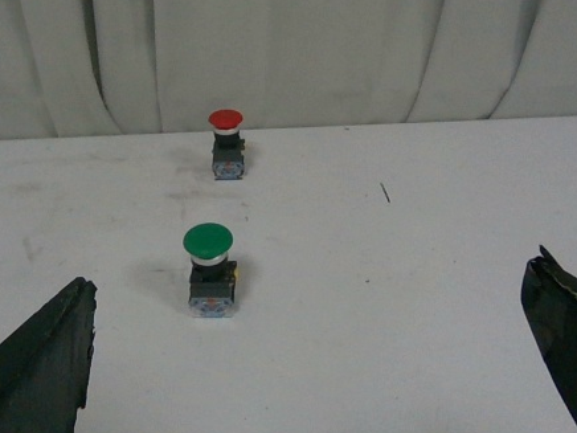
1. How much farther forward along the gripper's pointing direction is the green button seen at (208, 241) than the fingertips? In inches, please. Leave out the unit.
9.5
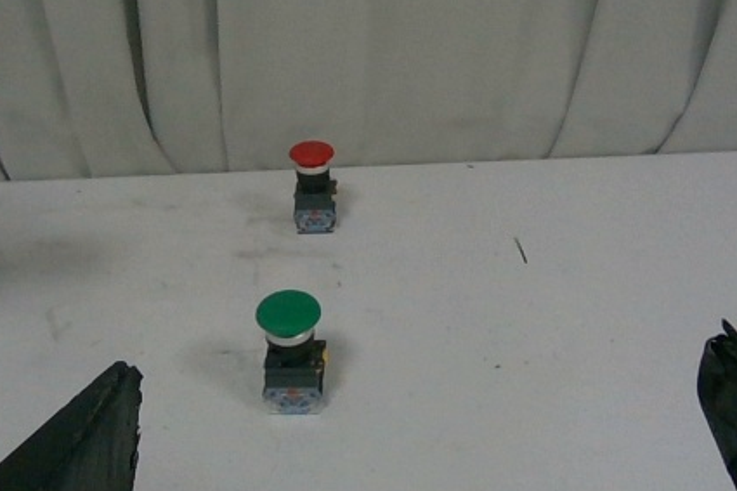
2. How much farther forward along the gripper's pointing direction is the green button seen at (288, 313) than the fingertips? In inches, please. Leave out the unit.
9.6
